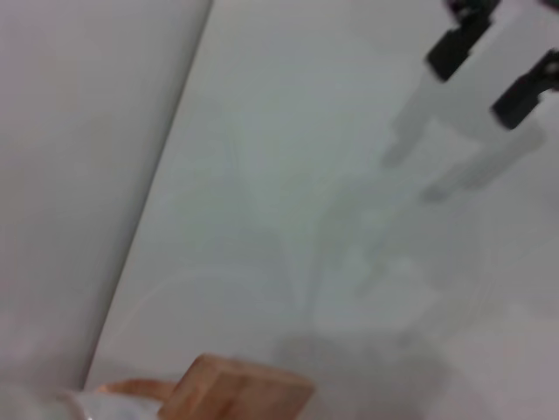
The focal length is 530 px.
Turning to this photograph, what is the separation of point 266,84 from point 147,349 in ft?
0.71

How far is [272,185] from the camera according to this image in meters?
0.38

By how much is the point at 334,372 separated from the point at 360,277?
0.193 ft

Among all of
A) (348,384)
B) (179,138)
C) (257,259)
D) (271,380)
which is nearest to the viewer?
(271,380)

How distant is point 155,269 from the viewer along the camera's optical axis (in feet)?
1.29

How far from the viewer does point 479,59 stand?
0.35 m

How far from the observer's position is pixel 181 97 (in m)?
0.44

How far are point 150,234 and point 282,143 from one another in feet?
0.40

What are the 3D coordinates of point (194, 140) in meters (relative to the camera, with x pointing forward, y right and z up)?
(0.422, -0.063, 0.057)

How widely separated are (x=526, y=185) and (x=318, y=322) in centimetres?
14.7

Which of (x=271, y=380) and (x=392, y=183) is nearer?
(x=271, y=380)

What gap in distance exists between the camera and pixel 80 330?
388 millimetres

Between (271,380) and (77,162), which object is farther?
(77,162)

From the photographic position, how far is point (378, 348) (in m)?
0.31

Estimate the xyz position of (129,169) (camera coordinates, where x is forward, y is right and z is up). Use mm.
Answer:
(414, -112, 33)

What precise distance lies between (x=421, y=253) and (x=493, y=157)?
0.07 meters

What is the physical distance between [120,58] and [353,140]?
183mm

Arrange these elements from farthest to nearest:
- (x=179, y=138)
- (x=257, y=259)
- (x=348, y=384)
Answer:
(x=179, y=138)
(x=257, y=259)
(x=348, y=384)

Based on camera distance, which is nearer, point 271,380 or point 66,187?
point 271,380

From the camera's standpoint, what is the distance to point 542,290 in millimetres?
291

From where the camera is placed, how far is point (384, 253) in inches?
13.04

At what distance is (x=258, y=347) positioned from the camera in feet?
1.12

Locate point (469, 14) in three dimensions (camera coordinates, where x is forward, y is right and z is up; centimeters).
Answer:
(21.4, 7.8, 7.9)
